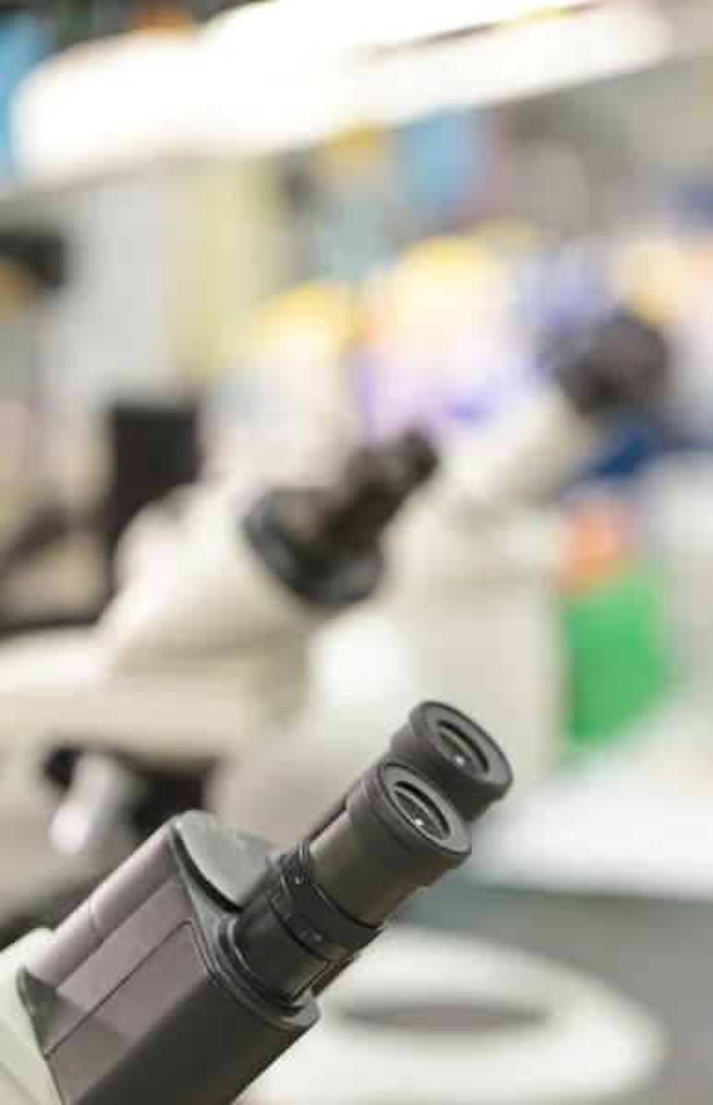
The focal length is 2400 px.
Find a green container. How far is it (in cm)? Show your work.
Location: (614, 652)
Opposite edges: (599, 741), (629, 564)
Size in pixels = sqrt((629 - 599)**2 + (741 - 564)**2) = 180 px
Real size ~ 13.0 cm
Depth = focal length * real size / size in pixels = 2400 * 13.0 / 180 = 173.3 cm
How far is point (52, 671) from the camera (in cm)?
121.5
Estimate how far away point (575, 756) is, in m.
1.693
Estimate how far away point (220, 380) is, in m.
2.261
